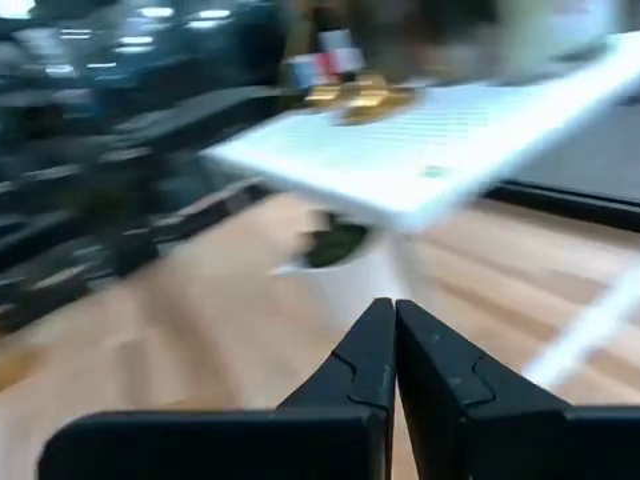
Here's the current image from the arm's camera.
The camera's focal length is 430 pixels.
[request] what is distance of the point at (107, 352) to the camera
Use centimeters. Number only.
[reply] 49.5
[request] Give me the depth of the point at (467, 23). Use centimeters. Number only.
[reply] 28.5
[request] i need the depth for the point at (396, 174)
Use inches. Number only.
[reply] 8.3
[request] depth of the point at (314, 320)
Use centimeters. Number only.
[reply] 40.3
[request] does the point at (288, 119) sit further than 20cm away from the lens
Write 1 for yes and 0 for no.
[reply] 1
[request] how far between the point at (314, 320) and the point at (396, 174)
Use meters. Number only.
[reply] 0.225
